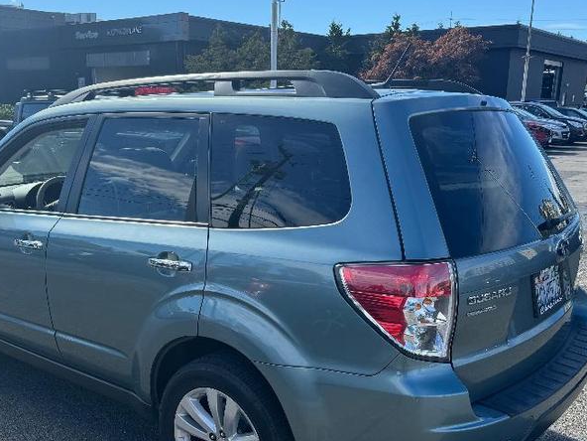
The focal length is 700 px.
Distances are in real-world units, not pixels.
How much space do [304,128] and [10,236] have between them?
6.41ft

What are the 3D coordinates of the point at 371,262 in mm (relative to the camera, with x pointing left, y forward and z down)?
(-275, 2484, 150)

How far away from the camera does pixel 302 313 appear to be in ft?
8.48

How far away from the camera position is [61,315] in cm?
356

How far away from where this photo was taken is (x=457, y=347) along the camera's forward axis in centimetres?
253

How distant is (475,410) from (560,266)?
944 mm

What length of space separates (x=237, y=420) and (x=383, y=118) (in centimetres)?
136

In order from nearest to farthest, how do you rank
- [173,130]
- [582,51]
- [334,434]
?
[334,434] → [173,130] → [582,51]

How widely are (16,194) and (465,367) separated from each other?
9.97 feet

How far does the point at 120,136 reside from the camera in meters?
3.50

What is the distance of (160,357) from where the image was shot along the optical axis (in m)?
3.12

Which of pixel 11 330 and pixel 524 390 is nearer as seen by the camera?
pixel 524 390

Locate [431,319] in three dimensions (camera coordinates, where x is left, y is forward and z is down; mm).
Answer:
(-485, 2461, 348)

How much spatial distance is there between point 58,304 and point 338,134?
180cm

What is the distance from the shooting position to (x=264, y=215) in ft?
9.32

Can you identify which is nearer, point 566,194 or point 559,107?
point 566,194

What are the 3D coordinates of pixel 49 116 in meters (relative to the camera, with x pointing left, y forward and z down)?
(1.38, 3.92, -0.58)

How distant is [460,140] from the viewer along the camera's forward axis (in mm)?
2884

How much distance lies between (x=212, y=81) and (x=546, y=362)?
2008 millimetres

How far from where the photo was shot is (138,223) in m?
3.24

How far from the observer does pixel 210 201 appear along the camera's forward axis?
3.03 metres

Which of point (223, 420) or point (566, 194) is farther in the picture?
point (566, 194)

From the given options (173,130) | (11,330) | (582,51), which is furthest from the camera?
(582,51)
